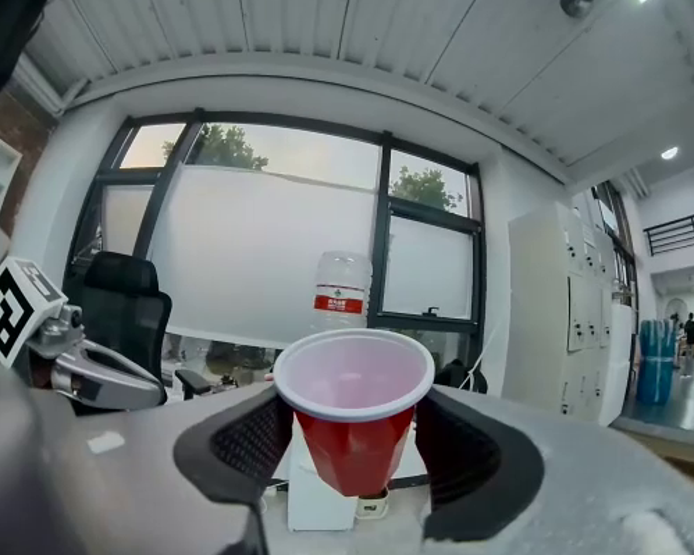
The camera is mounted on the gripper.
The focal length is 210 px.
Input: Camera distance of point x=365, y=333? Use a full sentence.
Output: Point x=365, y=333 sits 0.102 m from the camera.
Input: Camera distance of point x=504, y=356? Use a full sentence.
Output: Point x=504, y=356 sits 1.098 m from the camera.
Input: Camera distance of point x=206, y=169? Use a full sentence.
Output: Point x=206, y=169 sits 1.294 m from the camera.
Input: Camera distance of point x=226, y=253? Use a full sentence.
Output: Point x=226, y=253 sits 1.252 m from the camera.
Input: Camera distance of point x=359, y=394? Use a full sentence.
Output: Point x=359, y=394 sits 0.094 m from the camera.
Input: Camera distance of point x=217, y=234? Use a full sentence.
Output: Point x=217, y=234 sits 1.257 m from the camera.
